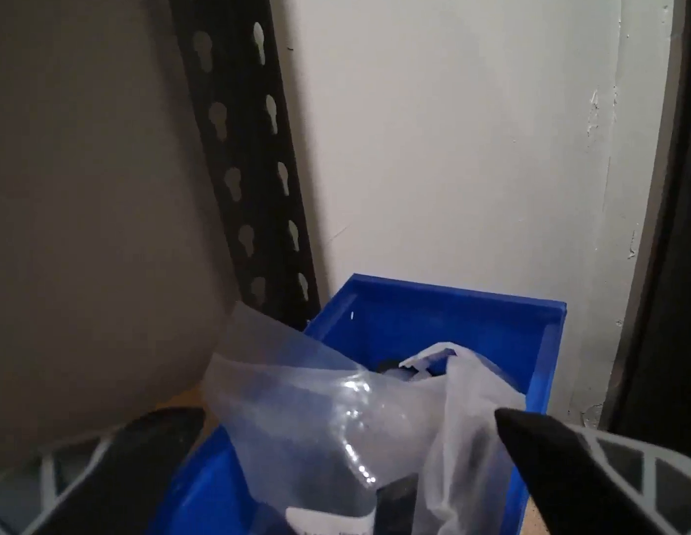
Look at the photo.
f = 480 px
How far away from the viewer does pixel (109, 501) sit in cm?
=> about 7.8 centimetres
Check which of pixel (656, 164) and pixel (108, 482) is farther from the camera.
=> pixel (656, 164)
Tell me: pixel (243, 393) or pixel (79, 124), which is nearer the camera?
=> pixel (243, 393)
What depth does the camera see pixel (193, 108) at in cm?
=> about 26.7 centimetres
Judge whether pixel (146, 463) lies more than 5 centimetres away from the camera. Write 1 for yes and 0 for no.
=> 1
